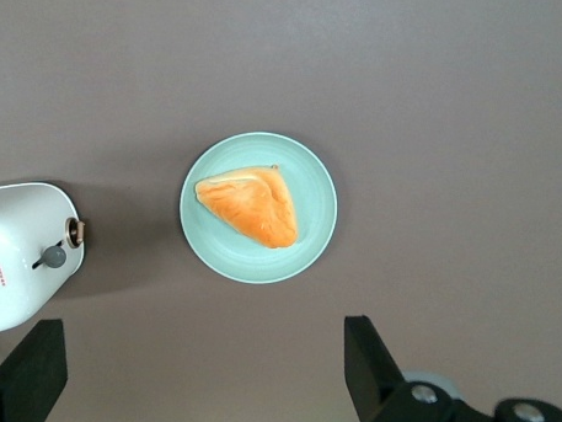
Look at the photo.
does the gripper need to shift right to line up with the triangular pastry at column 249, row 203 yes
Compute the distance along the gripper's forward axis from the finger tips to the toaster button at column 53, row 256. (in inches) 13.2 in
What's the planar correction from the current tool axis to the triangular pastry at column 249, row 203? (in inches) right by 0.8 in, down by 2.5 in
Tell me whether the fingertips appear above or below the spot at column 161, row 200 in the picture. below
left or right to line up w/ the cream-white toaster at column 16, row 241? left
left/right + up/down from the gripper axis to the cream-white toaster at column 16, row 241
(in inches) left by 8.6 in, down by 3.2 in
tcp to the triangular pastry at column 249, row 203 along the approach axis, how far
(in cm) 41.9 cm
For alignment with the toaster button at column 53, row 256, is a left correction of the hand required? yes
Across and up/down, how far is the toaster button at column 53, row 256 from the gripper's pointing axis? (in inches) left by 7.5 in, down by 4.0 in
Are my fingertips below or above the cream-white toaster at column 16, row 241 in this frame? below
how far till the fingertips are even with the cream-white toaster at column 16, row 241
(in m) 0.319 m
